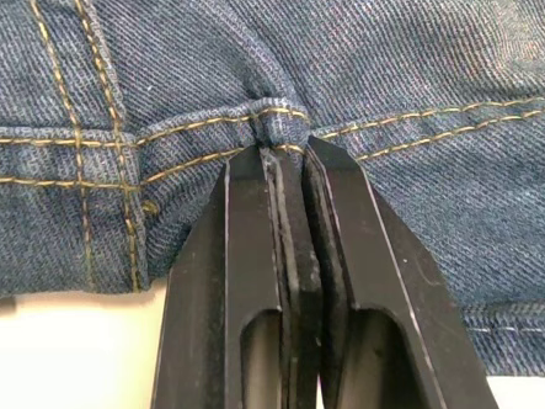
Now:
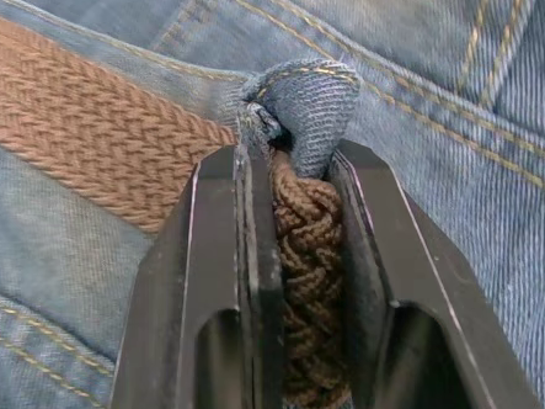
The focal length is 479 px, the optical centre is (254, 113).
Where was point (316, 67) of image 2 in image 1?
moved
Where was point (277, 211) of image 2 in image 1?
on the gripper
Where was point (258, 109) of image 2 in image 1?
moved
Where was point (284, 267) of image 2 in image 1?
on the gripper
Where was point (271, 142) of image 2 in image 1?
moved
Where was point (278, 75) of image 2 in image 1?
moved
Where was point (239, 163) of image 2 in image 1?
on the gripper
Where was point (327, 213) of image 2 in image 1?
moved
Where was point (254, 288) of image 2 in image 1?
on the gripper
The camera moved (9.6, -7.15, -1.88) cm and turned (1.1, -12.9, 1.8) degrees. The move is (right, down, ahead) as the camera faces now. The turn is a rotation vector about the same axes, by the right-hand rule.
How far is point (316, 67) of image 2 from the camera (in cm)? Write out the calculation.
Match in image 1: it moved, so can't triangulate
Depth by eye ~ 8.7 cm
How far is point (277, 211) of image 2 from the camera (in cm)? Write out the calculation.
Match in image 1: it moves with the camera, so can't triangulate
Depth by eye ~ 7.2 cm
